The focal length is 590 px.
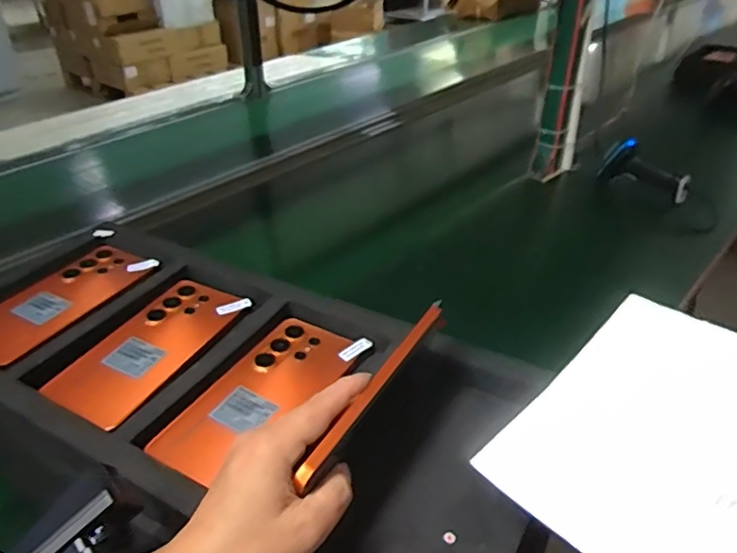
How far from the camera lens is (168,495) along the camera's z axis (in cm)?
35.0

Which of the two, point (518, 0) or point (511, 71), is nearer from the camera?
point (511, 71)

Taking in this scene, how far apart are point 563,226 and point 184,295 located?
915mm

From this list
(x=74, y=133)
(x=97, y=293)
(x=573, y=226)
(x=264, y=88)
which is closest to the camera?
(x=97, y=293)

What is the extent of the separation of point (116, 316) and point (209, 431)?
5.87 inches

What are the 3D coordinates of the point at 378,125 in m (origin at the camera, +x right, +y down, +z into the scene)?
(0.024, -0.375, 1.467)

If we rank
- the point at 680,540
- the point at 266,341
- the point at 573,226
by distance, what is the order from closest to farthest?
1. the point at 680,540
2. the point at 266,341
3. the point at 573,226

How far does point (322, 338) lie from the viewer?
0.477 metres

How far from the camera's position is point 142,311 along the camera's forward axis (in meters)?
0.491

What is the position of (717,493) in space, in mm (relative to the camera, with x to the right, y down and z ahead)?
(165, 103, 290)

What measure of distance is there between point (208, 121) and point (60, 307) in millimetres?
1270

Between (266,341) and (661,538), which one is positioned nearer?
(661,538)

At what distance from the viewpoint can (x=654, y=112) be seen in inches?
67.67

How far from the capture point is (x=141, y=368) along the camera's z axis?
44.6 centimetres

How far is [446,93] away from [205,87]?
0.756 metres

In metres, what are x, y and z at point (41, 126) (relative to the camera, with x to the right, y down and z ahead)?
(-0.866, -0.397, 1.504)

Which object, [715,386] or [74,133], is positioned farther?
[74,133]

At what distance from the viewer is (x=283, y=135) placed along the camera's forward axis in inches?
63.42

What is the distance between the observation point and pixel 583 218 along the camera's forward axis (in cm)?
120.8

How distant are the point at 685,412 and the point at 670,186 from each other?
35.97 inches

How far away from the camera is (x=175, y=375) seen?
17.07 inches

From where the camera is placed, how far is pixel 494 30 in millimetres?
2601

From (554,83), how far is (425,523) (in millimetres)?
992
